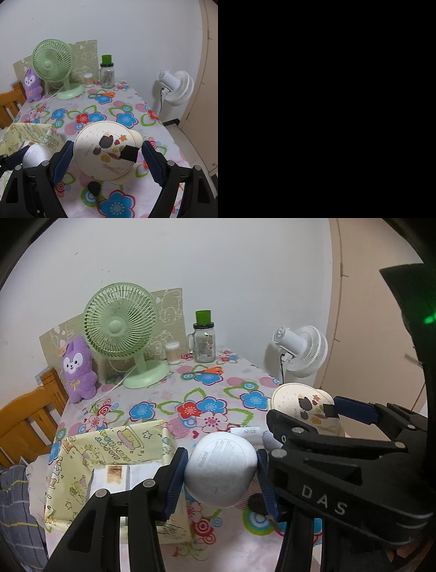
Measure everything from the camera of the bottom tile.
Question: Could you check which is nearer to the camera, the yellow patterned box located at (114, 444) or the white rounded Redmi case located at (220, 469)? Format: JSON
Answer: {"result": "white rounded Redmi case"}

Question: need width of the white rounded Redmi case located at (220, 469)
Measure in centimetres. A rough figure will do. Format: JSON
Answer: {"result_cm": 4}

